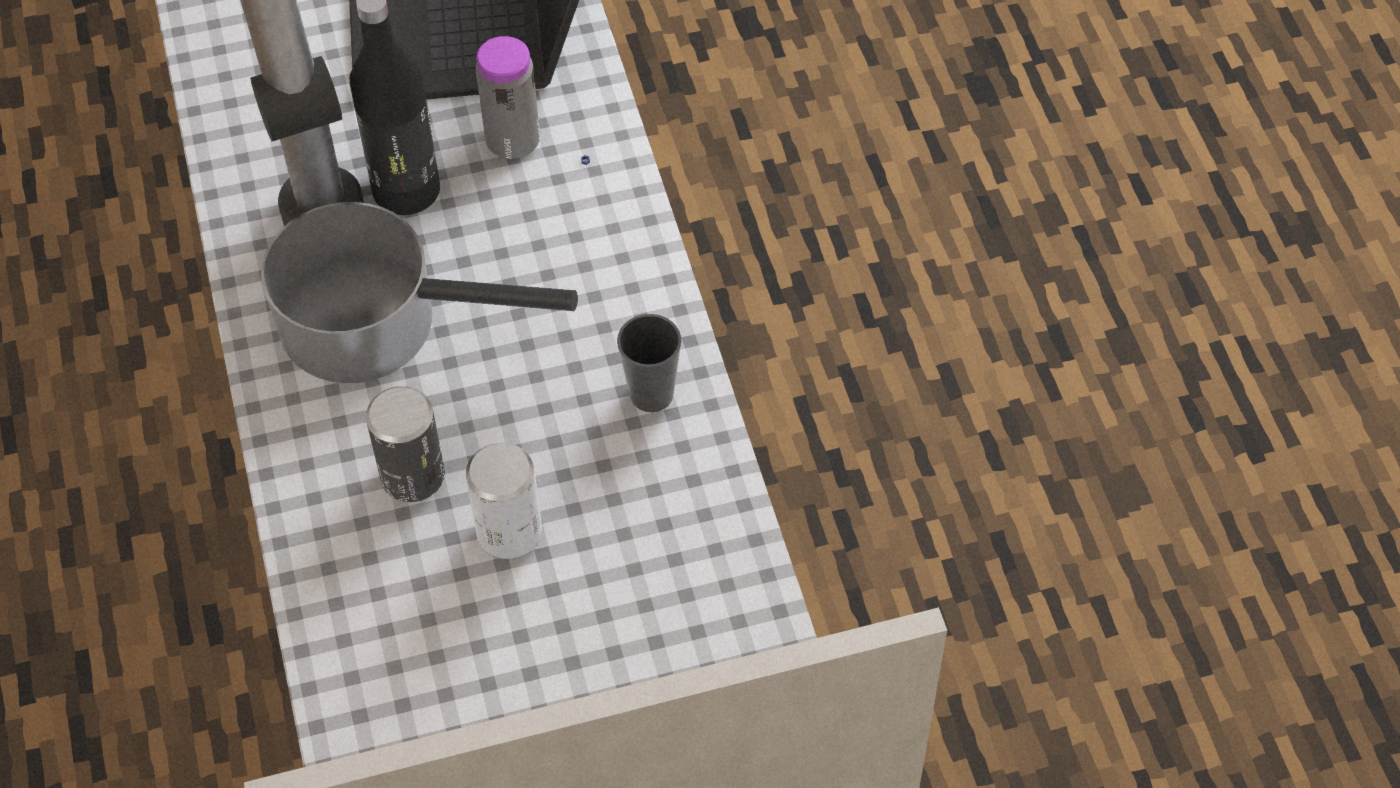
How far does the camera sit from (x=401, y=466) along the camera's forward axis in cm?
225.6

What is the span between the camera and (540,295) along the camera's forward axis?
2314 millimetres

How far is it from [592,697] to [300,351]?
813 millimetres

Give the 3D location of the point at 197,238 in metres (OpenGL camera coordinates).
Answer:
(-0.743, 0.230, -3.373)

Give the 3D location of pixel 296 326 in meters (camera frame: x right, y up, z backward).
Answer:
(-0.412, 0.069, -2.328)

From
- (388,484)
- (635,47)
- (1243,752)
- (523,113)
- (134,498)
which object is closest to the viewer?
(388,484)

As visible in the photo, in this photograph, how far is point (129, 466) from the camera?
315.6cm

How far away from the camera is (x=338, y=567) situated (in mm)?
2279

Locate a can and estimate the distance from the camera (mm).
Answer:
(405, 443), 2222 mm

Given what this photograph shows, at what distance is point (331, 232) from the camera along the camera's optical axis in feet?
8.015

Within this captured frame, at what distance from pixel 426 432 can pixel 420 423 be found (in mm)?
11

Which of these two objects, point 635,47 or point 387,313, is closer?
point 387,313

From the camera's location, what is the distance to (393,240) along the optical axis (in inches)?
96.14

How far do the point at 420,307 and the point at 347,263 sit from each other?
148 mm

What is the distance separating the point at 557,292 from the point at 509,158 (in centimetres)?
30.2

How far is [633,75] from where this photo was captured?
3539 mm

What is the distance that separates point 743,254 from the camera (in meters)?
3.348

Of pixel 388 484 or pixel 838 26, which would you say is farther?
pixel 838 26

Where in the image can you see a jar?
[507, 97]
